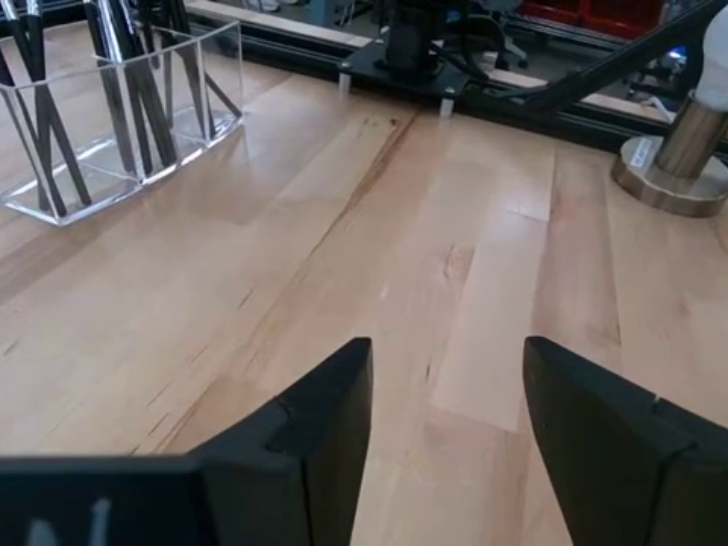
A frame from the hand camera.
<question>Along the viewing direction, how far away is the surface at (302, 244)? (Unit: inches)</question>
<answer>The depth at the surface at (302, 244) is 11.8in.</answer>
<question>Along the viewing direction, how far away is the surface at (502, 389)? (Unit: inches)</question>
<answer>The depth at the surface at (502, 389) is 9.0in.</answer>
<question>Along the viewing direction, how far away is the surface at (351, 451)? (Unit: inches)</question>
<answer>The depth at the surface at (351, 451) is 3.3in.</answer>
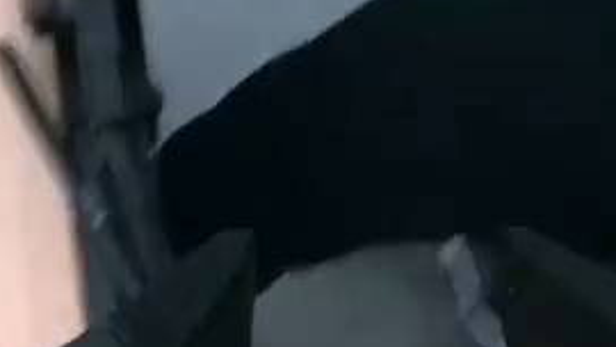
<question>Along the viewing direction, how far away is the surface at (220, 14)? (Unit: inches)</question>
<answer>The depth at the surface at (220, 14) is 33.6in.</answer>
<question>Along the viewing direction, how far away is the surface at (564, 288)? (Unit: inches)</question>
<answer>The depth at the surface at (564, 288) is 3.3in.</answer>
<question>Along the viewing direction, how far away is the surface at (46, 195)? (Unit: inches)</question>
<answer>The depth at the surface at (46, 195) is 7.2in.</answer>
